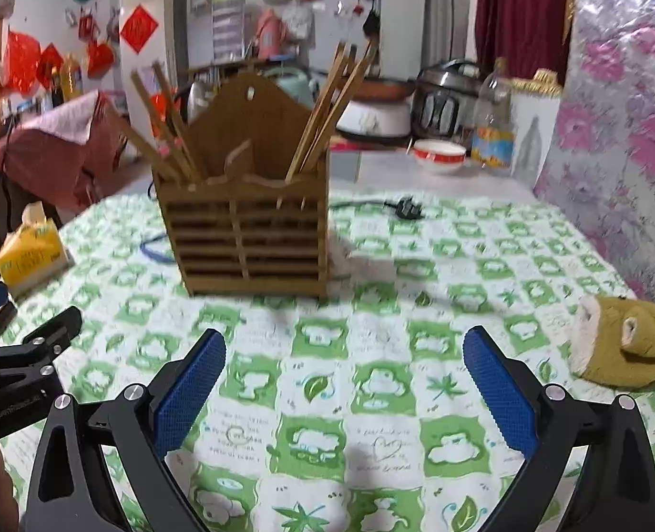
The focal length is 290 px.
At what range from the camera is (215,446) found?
0.151 metres

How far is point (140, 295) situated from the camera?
0.263m

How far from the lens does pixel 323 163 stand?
0.639 ft

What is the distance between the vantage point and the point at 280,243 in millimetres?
238

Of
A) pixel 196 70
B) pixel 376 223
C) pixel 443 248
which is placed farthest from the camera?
pixel 196 70

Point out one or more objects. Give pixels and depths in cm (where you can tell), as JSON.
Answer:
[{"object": "yellow-brown plush toy", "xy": [630, 348]}, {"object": "black plug", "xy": [409, 212], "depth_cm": 38.8}]

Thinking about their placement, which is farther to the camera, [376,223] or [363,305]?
[376,223]

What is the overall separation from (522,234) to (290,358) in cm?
35.5

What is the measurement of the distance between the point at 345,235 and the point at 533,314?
0.770 ft

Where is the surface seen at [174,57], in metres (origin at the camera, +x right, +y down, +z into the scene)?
(-1.246, -1.605, 1.635)

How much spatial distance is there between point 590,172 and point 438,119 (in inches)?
17.10

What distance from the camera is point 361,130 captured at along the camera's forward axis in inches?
28.29

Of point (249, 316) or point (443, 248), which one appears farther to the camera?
point (443, 248)

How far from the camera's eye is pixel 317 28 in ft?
5.528

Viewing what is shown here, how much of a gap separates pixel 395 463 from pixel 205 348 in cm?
12.9

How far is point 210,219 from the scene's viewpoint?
0.732 ft

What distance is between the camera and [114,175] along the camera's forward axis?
171.1 centimetres

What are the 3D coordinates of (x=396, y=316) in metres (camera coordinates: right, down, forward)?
(0.059, 0.044, 0.244)
